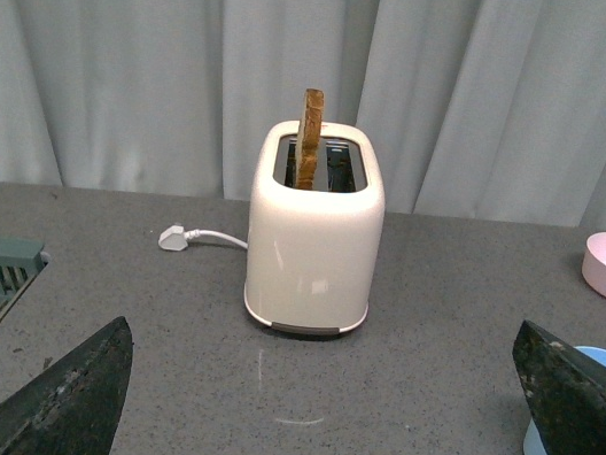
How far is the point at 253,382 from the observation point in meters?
0.43

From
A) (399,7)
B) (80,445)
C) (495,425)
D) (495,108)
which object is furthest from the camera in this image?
(495,108)

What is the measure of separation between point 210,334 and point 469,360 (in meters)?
0.27

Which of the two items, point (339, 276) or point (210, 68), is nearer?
point (339, 276)

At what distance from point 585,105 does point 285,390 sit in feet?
1.81

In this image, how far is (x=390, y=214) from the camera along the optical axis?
0.74 meters

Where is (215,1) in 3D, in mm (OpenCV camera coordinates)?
(-116, -296, 609)

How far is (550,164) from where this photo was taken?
2.258 feet

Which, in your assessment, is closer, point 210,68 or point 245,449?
point 245,449

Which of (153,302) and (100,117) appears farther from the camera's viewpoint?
(100,117)

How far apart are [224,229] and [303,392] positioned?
0.994ft

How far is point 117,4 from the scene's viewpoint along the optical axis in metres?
0.60

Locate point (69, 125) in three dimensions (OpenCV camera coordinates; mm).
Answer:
(-363, -158, 698)

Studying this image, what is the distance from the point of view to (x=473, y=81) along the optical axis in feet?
2.03

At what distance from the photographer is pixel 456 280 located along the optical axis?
600 millimetres

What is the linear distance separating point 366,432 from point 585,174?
53.2cm

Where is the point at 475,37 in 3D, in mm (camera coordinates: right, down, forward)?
(213, -235, 590)

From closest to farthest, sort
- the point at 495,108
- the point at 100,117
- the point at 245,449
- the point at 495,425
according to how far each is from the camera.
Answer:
1. the point at 245,449
2. the point at 495,425
3. the point at 495,108
4. the point at 100,117

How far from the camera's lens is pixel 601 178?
0.71 m

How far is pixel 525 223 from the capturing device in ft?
2.46

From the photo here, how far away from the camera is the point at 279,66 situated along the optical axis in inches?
24.86

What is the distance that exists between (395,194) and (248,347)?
1.229 feet

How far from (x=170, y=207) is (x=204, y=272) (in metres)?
0.18
